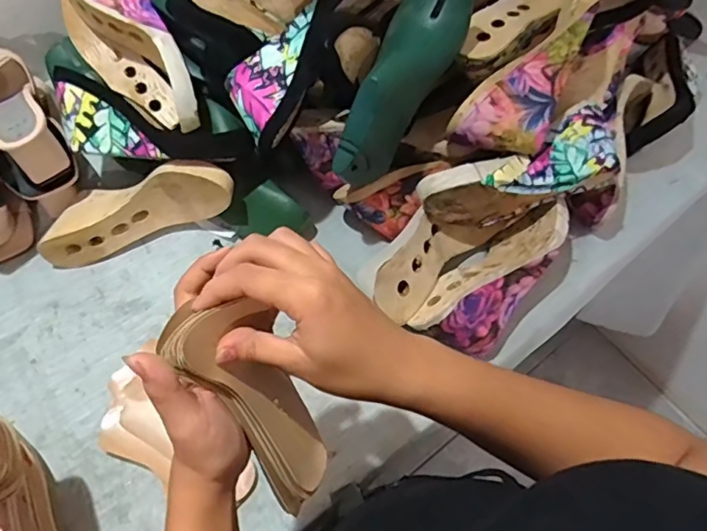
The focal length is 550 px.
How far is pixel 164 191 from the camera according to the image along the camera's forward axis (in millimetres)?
602

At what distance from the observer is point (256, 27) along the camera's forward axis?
579mm

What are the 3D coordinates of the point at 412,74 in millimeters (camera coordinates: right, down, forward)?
(56, -187, 533)

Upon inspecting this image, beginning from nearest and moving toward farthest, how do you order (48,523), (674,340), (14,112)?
(48,523), (14,112), (674,340)

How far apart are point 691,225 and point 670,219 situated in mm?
299

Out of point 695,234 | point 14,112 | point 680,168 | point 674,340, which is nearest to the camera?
point 14,112

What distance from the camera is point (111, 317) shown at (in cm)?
60.6

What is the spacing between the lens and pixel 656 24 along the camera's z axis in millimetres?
777

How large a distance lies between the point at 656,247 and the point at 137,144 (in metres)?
0.935

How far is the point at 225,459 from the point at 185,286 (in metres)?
0.101

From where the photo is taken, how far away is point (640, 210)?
0.731 meters

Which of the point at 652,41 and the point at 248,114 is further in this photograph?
the point at 652,41

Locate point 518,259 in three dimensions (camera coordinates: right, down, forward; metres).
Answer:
(0.174, -0.007, 0.590)

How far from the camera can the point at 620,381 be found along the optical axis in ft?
4.614

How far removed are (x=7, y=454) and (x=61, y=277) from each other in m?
0.274

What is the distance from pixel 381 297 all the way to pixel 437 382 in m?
0.234

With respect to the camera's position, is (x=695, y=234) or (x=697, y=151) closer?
(x=697, y=151)

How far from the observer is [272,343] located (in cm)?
30.8

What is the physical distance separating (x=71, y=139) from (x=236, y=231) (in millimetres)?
209

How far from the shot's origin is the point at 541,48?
1.875 ft

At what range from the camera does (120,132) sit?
59.1 centimetres

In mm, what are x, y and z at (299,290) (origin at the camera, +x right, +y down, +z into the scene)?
(-29, 13, 288)

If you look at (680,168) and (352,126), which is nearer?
(352,126)
